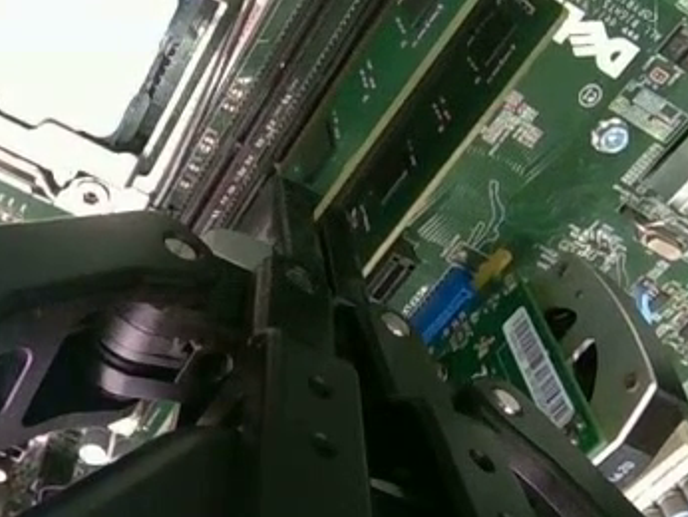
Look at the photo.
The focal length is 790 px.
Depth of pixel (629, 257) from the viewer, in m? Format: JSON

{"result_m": 0.208}

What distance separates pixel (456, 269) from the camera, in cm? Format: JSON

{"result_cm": 20.5}

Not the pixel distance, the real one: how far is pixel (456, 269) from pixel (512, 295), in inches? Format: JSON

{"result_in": 0.9}

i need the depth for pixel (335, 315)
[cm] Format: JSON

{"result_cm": 13.2}

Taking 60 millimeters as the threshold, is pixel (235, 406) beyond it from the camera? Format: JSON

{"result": true}

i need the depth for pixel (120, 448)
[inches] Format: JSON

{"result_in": 8.7}

